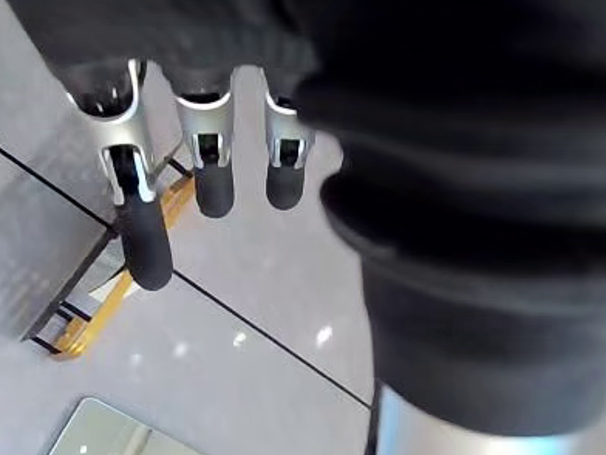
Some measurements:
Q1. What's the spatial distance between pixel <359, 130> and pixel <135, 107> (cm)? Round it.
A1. 7

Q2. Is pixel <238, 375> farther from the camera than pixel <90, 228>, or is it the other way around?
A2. pixel <238, 375>

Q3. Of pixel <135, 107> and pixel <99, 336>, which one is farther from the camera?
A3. pixel <99, 336>

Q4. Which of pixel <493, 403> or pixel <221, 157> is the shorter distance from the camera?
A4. pixel <493, 403>

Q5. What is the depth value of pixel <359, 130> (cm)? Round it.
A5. 7

